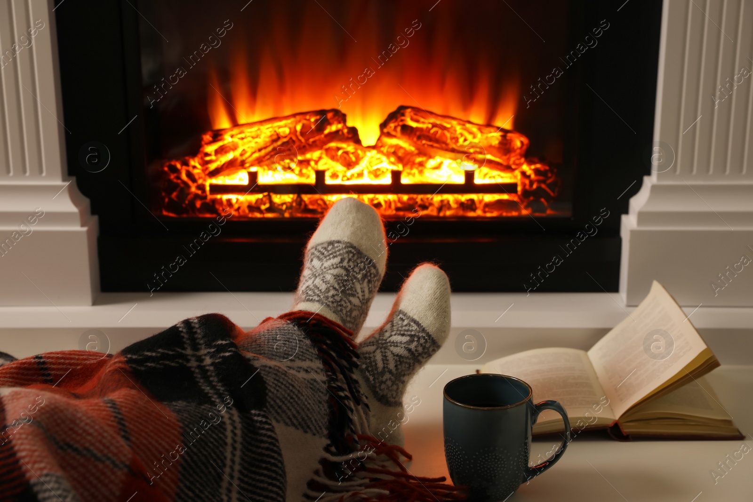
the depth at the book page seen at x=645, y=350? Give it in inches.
The book page seen at x=645, y=350 lies at roughly 40.4 inches from the camera.
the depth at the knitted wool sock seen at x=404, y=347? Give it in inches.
The knitted wool sock seen at x=404, y=347 lies at roughly 37.8 inches from the camera.
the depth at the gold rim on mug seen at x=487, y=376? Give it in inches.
The gold rim on mug seen at x=487, y=376 lies at roughly 34.8 inches from the camera.
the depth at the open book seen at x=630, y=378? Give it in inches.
The open book seen at x=630, y=378 lies at roughly 39.7 inches from the camera.
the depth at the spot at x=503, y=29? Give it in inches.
The spot at x=503, y=29 lies at roughly 50.2 inches from the camera.
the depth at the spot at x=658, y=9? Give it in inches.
The spot at x=658, y=9 lies at roughly 47.8 inches from the camera.
